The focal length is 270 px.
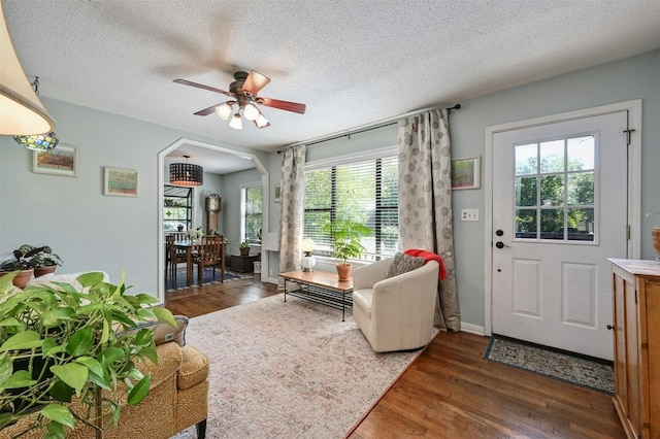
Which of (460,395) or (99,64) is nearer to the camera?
(460,395)

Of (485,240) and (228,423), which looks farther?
(485,240)

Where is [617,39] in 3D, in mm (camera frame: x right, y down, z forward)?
(2040, -1278, 1925)

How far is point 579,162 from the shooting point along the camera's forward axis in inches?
91.4

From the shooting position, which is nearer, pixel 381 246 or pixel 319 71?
pixel 319 71

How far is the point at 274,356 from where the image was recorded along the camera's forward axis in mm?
2316

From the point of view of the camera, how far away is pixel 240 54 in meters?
2.10

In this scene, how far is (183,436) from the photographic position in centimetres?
147

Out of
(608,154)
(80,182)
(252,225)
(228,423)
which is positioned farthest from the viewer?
(252,225)

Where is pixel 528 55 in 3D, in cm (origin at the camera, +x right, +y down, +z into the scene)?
(154, -128, 211)

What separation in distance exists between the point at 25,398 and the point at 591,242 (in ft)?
10.6

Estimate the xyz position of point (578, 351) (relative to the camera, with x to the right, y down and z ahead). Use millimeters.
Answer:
(2109, 1127, 2305)

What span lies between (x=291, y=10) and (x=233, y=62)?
0.77 meters

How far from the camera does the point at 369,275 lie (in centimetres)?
295

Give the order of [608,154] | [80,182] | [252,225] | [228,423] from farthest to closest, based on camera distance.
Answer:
[252,225]
[80,182]
[608,154]
[228,423]

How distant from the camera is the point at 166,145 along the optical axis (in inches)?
147

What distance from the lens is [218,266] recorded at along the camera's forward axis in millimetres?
5309

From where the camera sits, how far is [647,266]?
1.45 meters

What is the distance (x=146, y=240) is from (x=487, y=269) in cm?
407

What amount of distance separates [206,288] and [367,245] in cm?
288

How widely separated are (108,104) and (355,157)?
2.97 metres

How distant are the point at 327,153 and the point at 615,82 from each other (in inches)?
121

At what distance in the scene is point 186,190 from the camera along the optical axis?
716 cm
